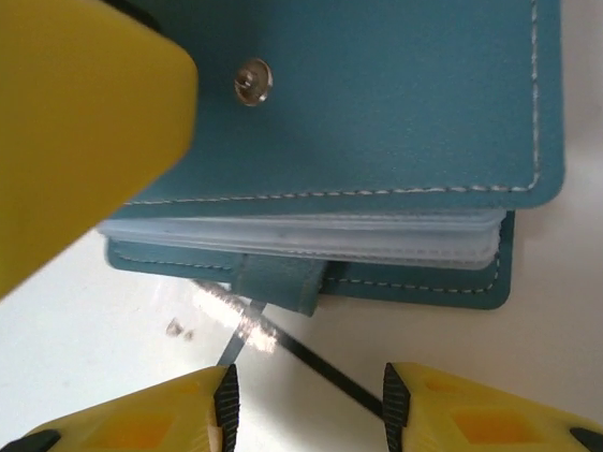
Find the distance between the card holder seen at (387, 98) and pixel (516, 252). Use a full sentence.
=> Taking depth into account, the card holder seen at (387, 98) and pixel (516, 252) are 45 millimeters apart.
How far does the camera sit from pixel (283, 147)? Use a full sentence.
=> The camera depth at pixel (283, 147) is 78 millimeters.
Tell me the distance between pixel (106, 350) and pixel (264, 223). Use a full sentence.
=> The distance separating pixel (106, 350) and pixel (264, 223) is roughly 77 millimeters.
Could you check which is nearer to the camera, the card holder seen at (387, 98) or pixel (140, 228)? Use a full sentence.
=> The card holder seen at (387, 98) and pixel (140, 228) differ in depth, and the closer of them is the card holder seen at (387, 98).
